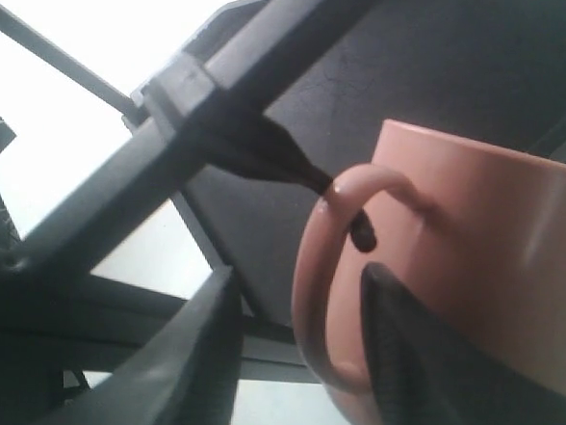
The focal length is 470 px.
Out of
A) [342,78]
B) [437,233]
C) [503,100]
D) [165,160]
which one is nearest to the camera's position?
[165,160]

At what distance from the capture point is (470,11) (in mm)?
247

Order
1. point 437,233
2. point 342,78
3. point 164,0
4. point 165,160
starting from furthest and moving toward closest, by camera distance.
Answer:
point 164,0 → point 342,78 → point 437,233 → point 165,160

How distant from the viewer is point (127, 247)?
0.514m

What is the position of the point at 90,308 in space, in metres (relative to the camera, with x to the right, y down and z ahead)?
(-0.042, 0.021, 0.106)

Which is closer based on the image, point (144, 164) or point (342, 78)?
point (144, 164)

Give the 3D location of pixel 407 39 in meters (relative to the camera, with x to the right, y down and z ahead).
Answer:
(0.068, -0.094, 0.255)

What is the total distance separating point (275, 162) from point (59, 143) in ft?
2.037

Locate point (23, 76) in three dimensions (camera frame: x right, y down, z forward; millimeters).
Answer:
(-399, -210, 732)

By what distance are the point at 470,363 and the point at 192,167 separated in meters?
0.057

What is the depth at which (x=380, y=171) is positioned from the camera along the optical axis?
0.108m

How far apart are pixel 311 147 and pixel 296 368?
0.112 m

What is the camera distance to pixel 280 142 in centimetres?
9.1

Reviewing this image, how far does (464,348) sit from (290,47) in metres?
0.058

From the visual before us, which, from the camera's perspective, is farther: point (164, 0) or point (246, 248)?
point (164, 0)

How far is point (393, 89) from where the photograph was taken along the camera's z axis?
245 mm

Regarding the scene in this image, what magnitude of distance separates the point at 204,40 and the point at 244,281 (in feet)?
0.539

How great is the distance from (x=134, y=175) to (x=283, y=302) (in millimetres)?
160

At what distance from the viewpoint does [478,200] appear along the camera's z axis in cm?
10.8

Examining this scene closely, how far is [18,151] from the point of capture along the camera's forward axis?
660 millimetres

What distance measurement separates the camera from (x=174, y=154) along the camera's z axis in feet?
0.276

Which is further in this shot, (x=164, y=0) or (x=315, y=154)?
(x=164, y=0)

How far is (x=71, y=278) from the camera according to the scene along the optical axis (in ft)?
0.315
